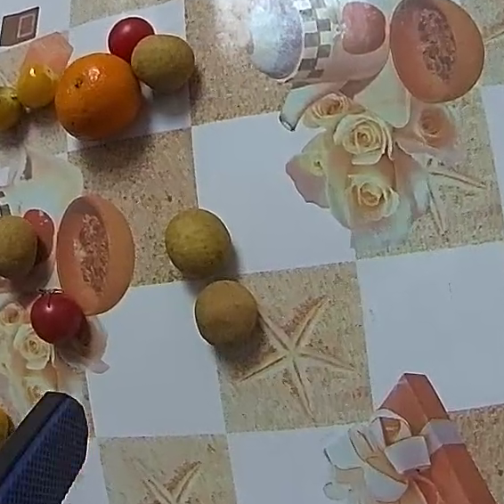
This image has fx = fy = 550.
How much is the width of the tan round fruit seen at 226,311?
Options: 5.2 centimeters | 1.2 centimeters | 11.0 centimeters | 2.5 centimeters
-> 2.5 centimeters
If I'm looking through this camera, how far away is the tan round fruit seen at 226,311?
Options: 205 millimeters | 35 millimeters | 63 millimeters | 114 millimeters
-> 205 millimeters
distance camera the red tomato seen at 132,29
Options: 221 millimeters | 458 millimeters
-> 221 millimeters
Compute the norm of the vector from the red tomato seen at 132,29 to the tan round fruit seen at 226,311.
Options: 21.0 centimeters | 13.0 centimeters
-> 13.0 centimeters
